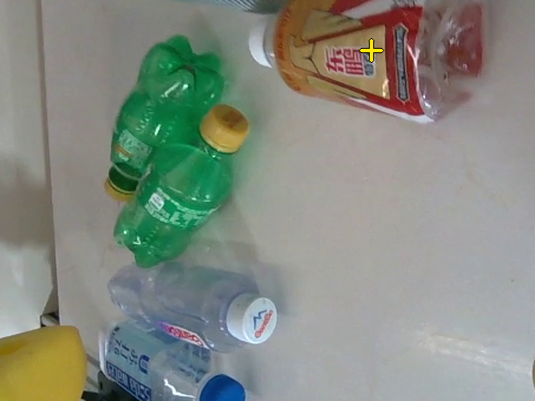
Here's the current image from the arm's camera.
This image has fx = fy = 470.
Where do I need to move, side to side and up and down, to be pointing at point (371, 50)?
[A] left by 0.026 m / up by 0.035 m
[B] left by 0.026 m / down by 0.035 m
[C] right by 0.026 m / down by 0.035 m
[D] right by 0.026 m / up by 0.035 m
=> D
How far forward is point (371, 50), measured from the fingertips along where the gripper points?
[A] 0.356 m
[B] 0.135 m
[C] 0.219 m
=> B
